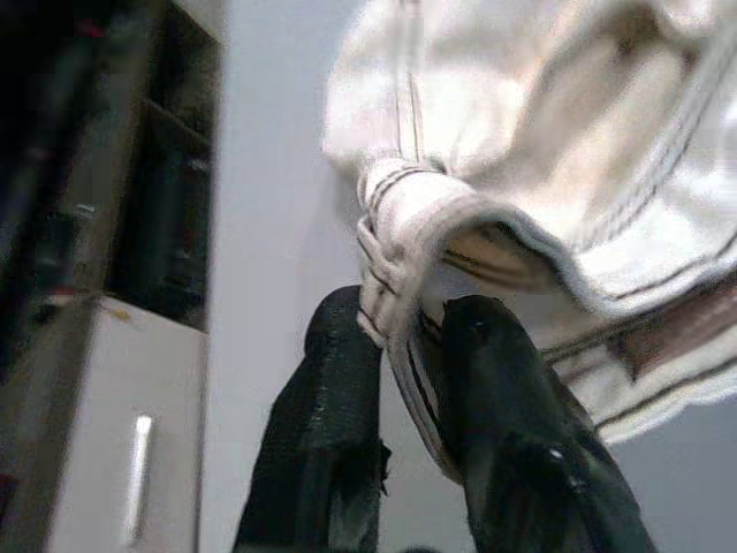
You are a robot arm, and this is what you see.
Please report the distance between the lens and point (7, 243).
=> Its depth is about 33.9 in.
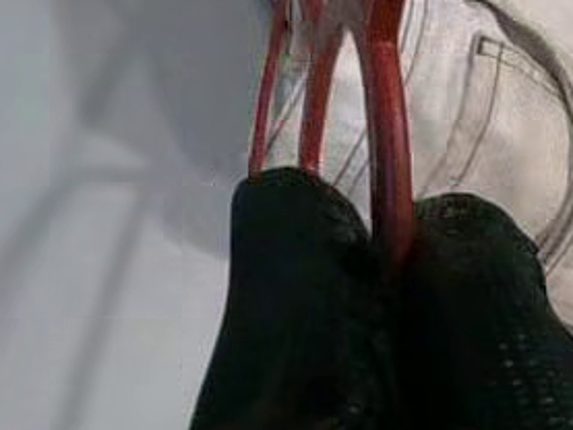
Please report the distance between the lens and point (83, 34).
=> Its depth is about 13.2 in.
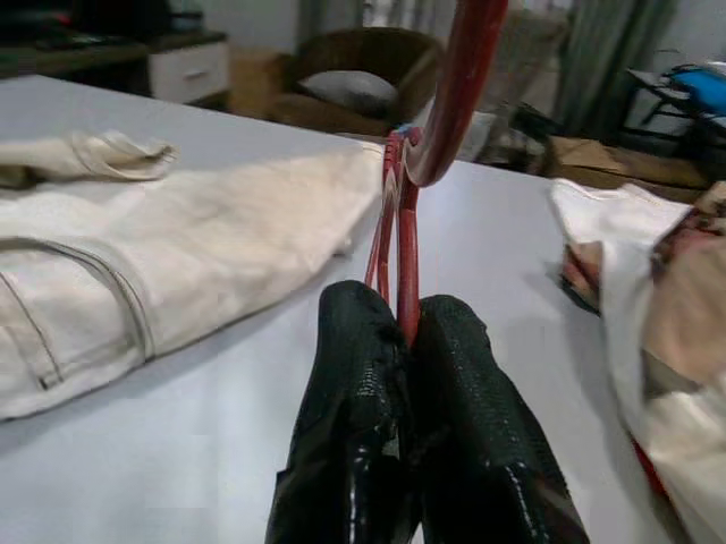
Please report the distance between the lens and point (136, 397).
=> Its depth is about 9.4 in.
